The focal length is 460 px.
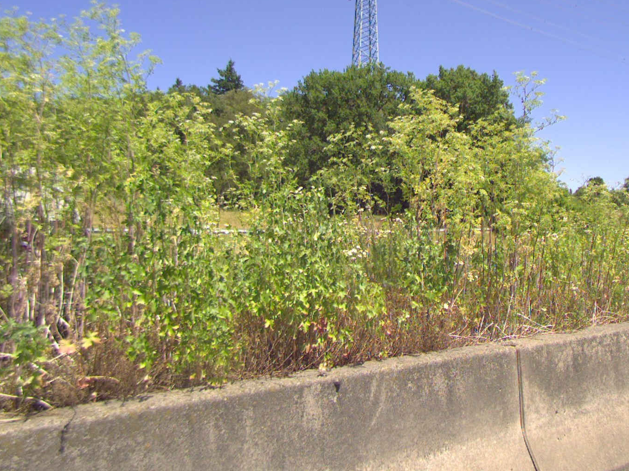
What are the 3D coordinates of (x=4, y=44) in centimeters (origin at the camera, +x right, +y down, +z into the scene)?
(-155, -93, 242)

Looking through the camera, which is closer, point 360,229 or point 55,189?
point 55,189

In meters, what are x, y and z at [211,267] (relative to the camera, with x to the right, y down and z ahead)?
(-0.55, 0.17, 2.57)

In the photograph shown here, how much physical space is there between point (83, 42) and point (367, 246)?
1.95 m

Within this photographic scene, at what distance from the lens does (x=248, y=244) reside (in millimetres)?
2281

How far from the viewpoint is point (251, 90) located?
288 cm

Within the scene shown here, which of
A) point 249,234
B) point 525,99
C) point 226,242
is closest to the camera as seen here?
point 249,234

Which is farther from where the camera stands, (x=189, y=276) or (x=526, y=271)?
(x=526, y=271)

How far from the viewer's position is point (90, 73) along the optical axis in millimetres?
2393

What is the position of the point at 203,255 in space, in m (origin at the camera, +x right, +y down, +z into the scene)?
(-0.65, 0.11, 2.76)

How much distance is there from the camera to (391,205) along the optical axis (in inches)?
121

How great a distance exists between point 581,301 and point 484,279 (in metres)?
1.50

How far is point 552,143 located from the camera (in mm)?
3275

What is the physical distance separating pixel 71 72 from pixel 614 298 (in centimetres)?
408

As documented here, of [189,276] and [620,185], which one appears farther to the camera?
[620,185]

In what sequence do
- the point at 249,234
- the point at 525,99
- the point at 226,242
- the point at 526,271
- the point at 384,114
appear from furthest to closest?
1. the point at 526,271
2. the point at 525,99
3. the point at 384,114
4. the point at 226,242
5. the point at 249,234

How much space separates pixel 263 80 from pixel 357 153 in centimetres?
89

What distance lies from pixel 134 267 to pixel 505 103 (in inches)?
110

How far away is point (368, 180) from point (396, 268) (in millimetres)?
863

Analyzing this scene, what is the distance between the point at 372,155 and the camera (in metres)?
3.17

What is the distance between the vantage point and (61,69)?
8.04 feet

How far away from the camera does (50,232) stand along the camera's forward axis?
2919mm

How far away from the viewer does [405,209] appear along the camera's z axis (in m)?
2.90
